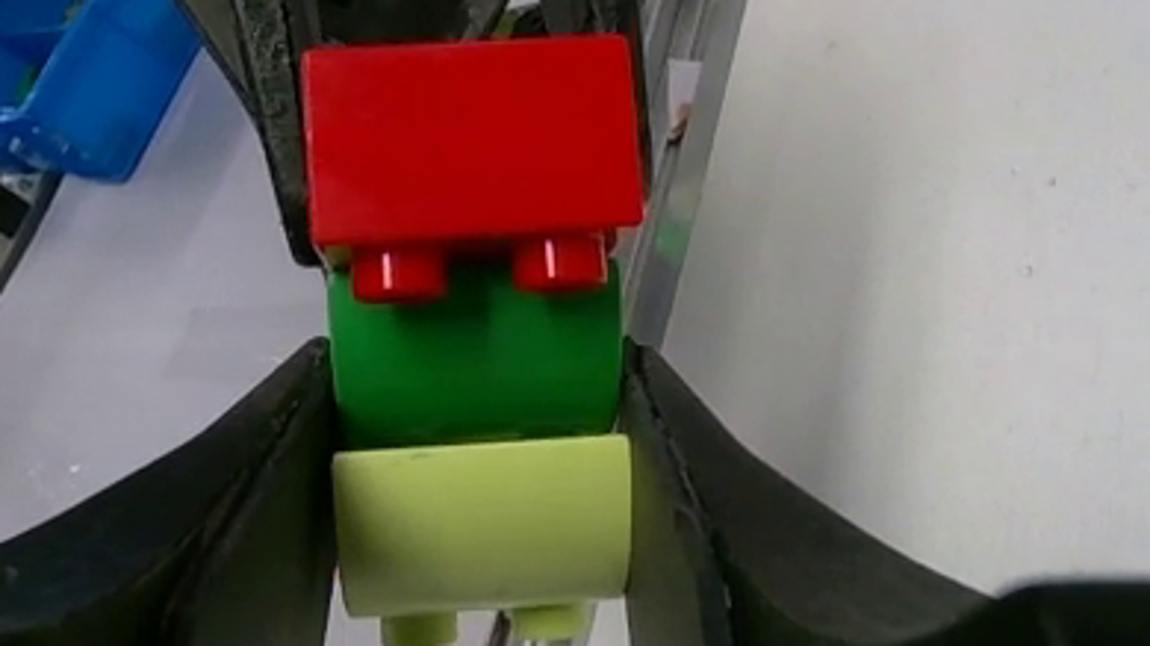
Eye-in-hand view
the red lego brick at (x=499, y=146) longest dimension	0.031 m.
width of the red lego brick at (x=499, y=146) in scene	0.019 m.
